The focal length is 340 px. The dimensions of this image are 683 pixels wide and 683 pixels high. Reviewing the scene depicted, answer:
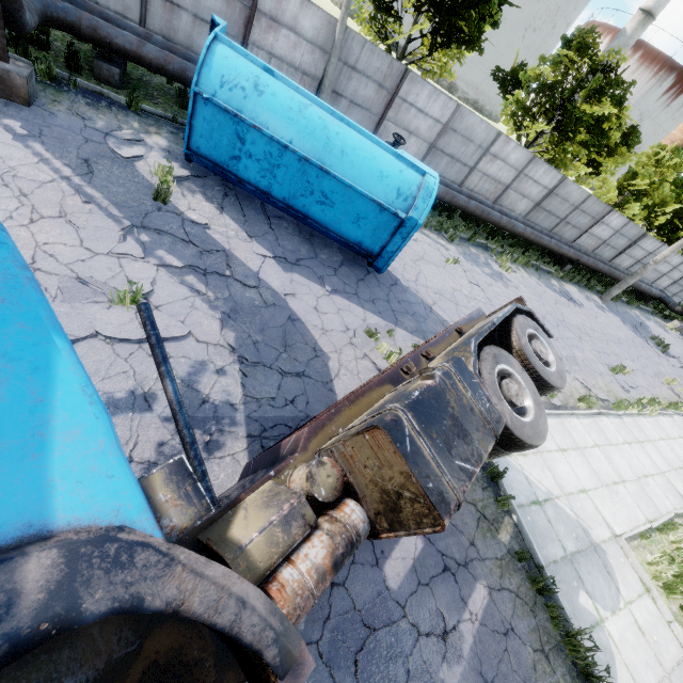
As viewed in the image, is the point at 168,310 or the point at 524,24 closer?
the point at 168,310

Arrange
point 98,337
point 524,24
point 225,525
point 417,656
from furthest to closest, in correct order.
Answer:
point 524,24 > point 98,337 > point 417,656 > point 225,525

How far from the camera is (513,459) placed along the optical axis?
7.66m

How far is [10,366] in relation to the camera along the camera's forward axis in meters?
1.39

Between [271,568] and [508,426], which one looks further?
[508,426]

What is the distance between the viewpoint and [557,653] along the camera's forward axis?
527 centimetres

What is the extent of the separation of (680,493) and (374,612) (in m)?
11.7

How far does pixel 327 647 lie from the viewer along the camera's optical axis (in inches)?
155

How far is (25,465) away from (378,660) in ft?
15.4

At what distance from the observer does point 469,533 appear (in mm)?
5859

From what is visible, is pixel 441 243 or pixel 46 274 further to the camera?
pixel 441 243

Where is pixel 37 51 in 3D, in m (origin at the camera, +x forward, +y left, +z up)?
(8.59, 7.64, 7.29)

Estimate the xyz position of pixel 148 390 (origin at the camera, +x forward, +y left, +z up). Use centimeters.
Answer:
(477, 269, -68)

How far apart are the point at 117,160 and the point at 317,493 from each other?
27.5ft

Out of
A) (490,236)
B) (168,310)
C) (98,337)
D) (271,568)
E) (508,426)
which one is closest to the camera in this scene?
(271,568)

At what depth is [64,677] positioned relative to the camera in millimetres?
1394

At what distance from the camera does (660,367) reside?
18.2 m

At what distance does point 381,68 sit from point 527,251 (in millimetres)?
11958

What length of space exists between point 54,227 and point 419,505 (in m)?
6.94

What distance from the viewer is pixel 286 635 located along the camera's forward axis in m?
1.46

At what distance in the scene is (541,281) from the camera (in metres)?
17.6

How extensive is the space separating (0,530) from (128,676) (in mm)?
910

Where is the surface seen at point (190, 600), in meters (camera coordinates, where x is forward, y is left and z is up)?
(1.32, 0.59, -1.00)
